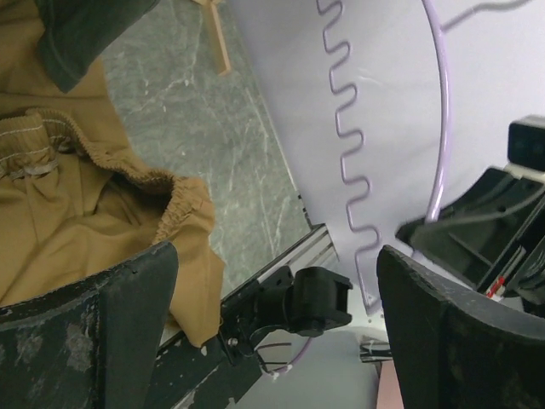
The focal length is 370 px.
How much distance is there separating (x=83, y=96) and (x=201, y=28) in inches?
12.06

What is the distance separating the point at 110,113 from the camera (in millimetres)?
428

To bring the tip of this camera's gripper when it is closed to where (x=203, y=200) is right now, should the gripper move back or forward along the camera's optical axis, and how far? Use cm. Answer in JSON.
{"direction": "forward", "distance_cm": 19.9}

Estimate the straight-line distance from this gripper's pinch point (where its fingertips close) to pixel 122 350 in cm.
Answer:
6.7

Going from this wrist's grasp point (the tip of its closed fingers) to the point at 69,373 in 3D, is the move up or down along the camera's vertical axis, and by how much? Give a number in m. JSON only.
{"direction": "down", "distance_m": 0.017}

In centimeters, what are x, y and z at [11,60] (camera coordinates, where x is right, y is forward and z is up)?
(-24.1, 34.9, 13.3)

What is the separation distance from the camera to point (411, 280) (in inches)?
4.12

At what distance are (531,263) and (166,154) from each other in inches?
17.11

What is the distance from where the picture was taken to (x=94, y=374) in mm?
89

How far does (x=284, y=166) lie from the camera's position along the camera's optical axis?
0.74m

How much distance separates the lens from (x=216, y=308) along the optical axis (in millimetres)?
472

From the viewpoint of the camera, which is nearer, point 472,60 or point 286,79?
point 472,60

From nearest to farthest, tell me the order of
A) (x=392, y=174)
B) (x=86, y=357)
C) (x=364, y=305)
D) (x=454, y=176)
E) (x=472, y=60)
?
(x=86, y=357)
(x=364, y=305)
(x=472, y=60)
(x=454, y=176)
(x=392, y=174)

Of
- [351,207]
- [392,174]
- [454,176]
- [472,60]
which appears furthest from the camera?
[351,207]

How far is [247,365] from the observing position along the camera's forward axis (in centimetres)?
52.1

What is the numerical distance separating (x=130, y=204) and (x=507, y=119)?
574 millimetres

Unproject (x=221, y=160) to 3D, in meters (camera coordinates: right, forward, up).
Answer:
(-0.080, 0.597, 0.070)

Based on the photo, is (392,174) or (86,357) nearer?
(86,357)

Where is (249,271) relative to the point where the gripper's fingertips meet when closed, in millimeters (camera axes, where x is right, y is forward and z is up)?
(-36, 433, -87)

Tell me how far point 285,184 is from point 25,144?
47.5 cm

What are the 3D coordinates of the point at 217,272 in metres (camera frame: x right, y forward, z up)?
(-0.070, 0.479, -0.088)

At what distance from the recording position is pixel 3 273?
30.4 cm

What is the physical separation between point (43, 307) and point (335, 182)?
71.4 cm

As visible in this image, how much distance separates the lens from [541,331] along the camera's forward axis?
63mm

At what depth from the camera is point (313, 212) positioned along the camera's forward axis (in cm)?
81.8

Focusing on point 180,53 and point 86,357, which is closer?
point 86,357

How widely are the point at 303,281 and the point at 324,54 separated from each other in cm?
44.8
